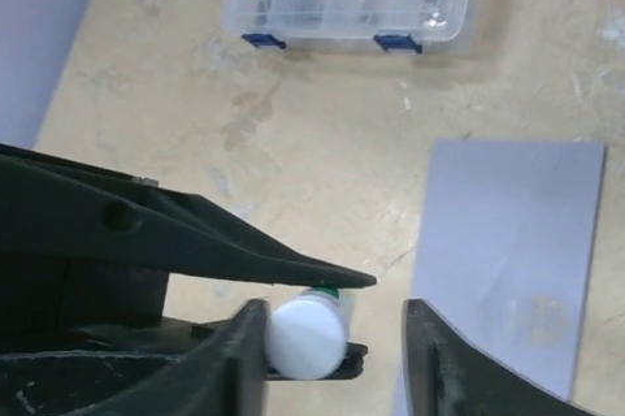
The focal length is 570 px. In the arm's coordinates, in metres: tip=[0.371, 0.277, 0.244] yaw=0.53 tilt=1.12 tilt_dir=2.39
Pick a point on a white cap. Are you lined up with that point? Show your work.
White cap: pixel (308, 334)
Spot straight below the gripper: (337, 350)
Offset right in the image ≈ -0.002 m
Offset up in the image ≈ 0.003 m
Image right, in the arm's axes = (cos(yaw), sin(yaw)) = (cos(0.53), sin(0.53)) = (0.863, 0.506)
Image up, in the arm's axes = (-sin(yaw), cos(yaw)) = (-0.506, 0.863)
Move = offset right · image right + offset up · image up = -0.002 · (0.863, 0.506) + 0.003 · (-0.506, 0.863) = (-0.003, 0.002) m
Goal = tip + move = (0.371, 0.277) + (-0.003, 0.002) = (0.368, 0.279) m
Length of the move = √((-0.003)² + 0.002²) = 0.004 m
Lined up (within 0.02 m)? 0.004 < 0.02, so yes
